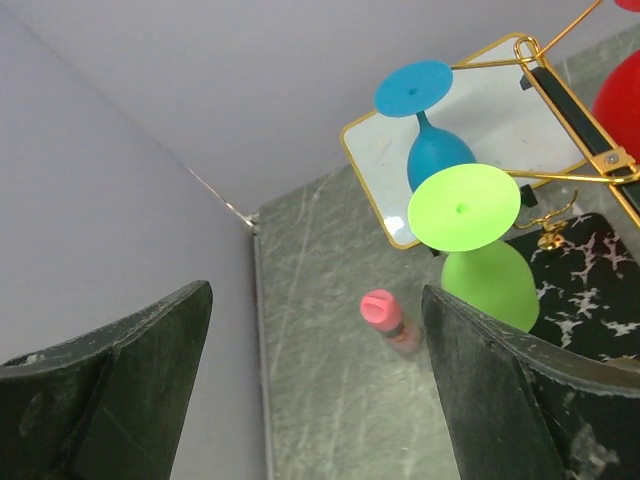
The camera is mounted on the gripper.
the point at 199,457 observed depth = 47.0 centimetres
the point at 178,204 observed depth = 64.6 centimetres
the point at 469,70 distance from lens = 56.2 centimetres
